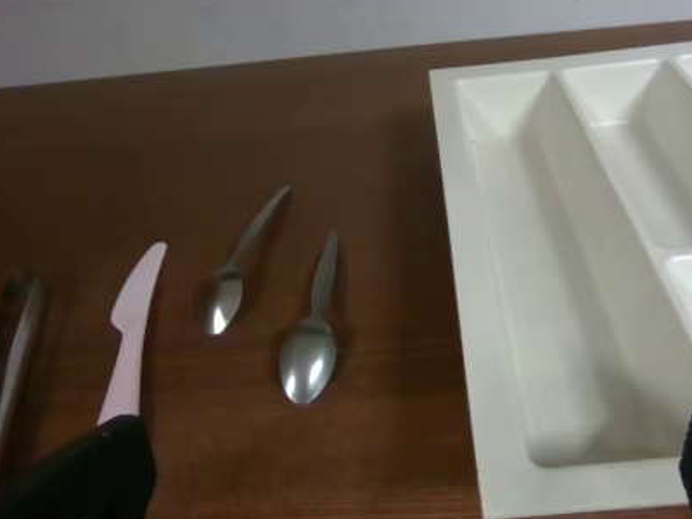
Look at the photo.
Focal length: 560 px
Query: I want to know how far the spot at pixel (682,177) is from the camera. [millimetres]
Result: 339mm
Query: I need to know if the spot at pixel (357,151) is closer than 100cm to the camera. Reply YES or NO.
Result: YES
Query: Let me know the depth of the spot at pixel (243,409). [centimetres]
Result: 28.5cm
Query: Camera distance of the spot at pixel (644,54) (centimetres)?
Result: 37.3cm
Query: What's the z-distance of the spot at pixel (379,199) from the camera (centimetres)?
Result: 39.0cm
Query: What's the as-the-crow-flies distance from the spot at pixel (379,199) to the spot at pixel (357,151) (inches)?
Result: 2.7in
